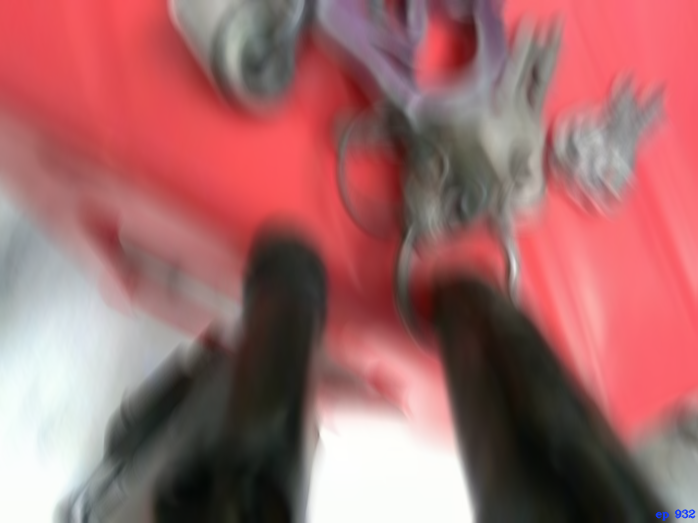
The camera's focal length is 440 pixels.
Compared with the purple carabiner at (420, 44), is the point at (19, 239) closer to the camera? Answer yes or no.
no
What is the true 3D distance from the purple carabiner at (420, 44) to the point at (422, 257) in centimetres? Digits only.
4.8
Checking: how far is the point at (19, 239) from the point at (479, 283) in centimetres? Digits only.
55.1
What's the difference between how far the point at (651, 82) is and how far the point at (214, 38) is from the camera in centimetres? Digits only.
5.7
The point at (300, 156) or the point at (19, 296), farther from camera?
point at (19, 296)
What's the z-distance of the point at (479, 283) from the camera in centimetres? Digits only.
8.3
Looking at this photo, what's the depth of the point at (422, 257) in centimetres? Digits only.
10.1
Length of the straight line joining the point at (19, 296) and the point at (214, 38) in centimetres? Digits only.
51.2
